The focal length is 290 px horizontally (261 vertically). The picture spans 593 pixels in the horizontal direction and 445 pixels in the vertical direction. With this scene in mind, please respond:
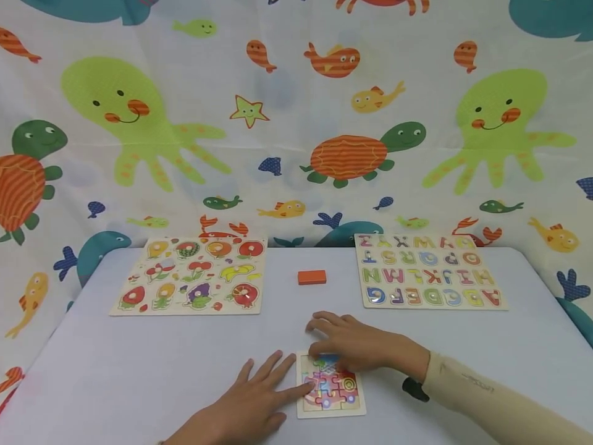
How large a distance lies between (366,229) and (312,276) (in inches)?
8.04

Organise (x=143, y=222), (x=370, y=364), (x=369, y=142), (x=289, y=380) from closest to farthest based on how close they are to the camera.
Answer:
(x=370, y=364), (x=289, y=380), (x=369, y=142), (x=143, y=222)

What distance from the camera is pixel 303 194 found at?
24.46 inches

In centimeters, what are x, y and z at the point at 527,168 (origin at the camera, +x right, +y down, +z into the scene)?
(44.9, -11.7, 54.6)

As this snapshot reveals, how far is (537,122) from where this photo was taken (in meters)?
0.48

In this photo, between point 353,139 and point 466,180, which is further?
point 466,180

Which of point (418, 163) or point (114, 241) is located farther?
point (114, 241)

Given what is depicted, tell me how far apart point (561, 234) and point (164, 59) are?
800mm

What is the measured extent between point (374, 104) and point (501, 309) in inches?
20.08

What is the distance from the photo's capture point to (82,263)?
2.135ft

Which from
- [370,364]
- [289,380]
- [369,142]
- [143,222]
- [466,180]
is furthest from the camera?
[143,222]

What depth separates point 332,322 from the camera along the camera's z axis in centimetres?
49.9

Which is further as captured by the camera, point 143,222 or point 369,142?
point 143,222

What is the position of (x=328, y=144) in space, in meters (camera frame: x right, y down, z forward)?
(0.060, -0.160, 0.533)

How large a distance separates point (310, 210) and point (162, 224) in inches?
13.90

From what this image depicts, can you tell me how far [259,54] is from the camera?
0.41 meters

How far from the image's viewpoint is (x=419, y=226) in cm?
70.1

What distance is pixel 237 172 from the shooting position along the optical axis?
0.58m

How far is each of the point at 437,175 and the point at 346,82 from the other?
287mm

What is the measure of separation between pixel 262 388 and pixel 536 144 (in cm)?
65.3

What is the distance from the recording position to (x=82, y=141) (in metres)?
0.52

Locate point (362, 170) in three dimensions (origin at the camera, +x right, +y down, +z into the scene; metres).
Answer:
(0.133, -0.116, 0.577)

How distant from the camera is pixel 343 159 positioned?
1.837 ft
